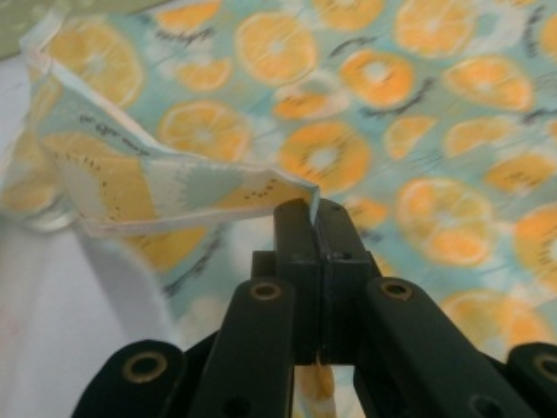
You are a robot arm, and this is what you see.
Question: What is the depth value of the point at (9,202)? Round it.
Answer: approx. 0.19 metres

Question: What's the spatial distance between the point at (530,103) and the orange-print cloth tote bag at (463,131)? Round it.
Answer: approx. 0.05 metres

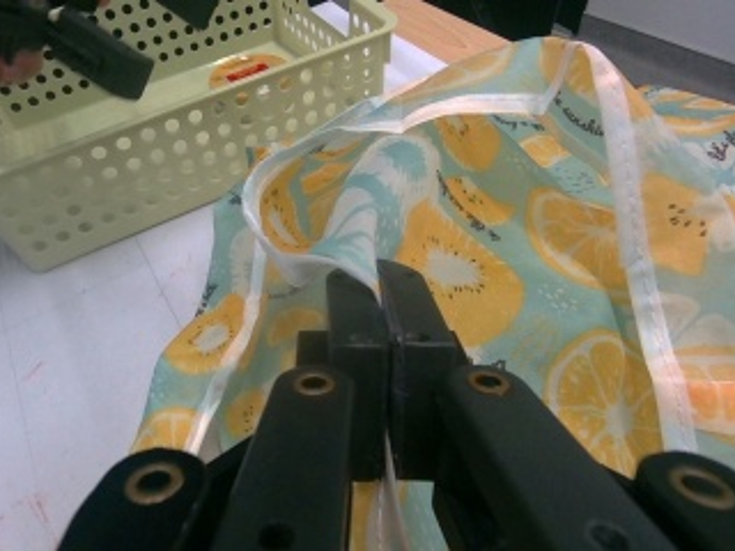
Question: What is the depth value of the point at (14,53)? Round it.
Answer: approx. 0.25 metres

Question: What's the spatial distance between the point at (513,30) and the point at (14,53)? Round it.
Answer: approx. 1.37 metres

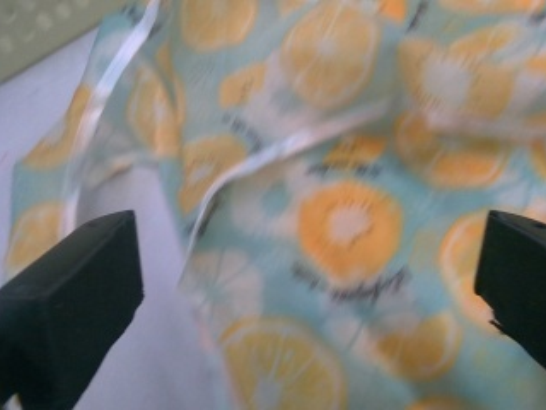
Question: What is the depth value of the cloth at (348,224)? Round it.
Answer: approx. 0.16 metres

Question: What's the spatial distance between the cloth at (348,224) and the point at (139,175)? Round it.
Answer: approx. 0.12 metres

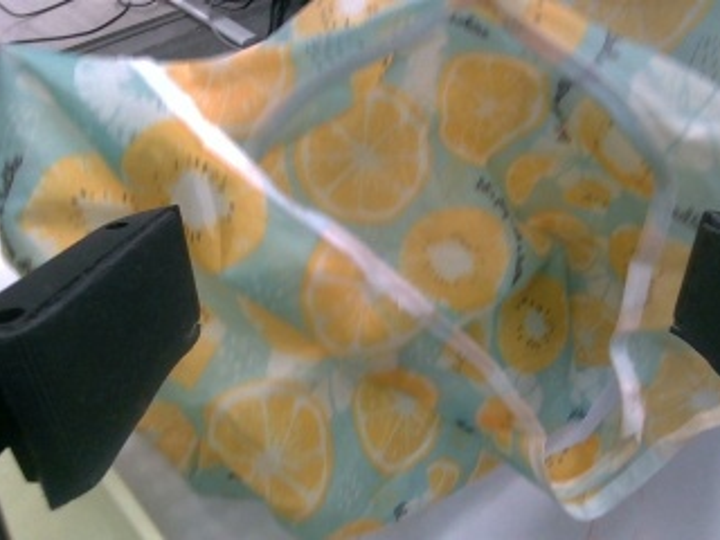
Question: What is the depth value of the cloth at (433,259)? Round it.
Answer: approx. 0.20 metres

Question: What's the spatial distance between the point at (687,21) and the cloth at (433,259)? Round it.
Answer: approx. 0.14 metres

